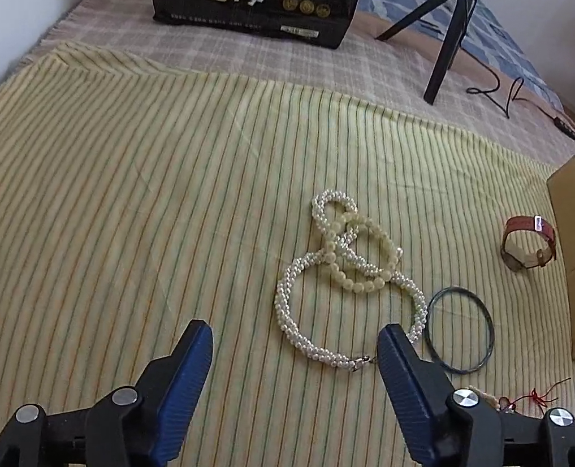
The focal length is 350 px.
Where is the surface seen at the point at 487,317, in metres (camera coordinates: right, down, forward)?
(0.164, 0.068, 0.246)

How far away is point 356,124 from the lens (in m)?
0.32

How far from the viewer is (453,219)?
28.9 centimetres

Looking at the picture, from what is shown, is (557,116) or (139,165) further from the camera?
(557,116)

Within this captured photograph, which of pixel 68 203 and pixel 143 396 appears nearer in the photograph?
pixel 143 396

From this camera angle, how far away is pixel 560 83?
1.46 metres

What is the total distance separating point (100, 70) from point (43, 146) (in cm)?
10.1

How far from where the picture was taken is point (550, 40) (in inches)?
49.44

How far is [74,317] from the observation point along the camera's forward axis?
0.573 ft

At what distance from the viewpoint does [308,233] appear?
0.803 ft

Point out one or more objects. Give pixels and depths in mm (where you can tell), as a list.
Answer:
- red-strapped watch [530,242]: 307 mm
- white pearl necklace [290,312]
- dark bangle [459,330]
- yellow striped cloth [93,234]: 201 mm

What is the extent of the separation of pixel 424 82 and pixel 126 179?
38.9 cm

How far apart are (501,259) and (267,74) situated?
0.954 ft

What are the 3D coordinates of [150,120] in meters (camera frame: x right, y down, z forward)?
(-0.110, -0.091, 0.254)

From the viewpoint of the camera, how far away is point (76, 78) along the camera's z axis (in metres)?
0.26

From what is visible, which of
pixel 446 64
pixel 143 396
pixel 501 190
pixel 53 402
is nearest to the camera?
pixel 143 396

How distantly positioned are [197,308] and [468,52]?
2.271 ft

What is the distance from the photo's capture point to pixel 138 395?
0.07 metres
